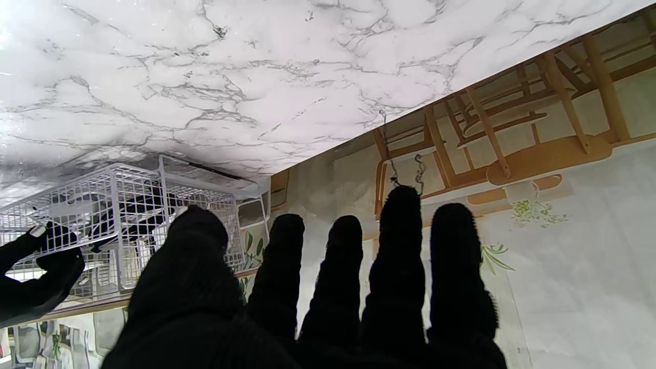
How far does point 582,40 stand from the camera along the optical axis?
0.532 meters

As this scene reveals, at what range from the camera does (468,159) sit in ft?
1.898

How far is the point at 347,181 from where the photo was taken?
756mm

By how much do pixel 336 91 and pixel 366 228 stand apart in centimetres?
42.7

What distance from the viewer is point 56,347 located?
1.902 metres

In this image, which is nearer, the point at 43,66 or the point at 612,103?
the point at 43,66

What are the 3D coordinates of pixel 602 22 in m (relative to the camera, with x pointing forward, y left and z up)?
(0.276, -0.284, 0.175)

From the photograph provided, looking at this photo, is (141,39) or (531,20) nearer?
(141,39)

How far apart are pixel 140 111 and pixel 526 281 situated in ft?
1.957

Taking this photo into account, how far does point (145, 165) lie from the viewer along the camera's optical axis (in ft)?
1.285

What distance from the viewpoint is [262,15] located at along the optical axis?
0.192m

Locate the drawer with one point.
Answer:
(127,205)

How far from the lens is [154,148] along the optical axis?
0.348 metres

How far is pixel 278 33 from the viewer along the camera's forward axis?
211 millimetres

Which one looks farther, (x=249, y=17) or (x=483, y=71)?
(x=483, y=71)

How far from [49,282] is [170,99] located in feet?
0.865

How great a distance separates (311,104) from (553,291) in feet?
1.552

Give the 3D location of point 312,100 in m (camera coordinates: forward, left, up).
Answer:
(0.315, 0.010, 0.108)
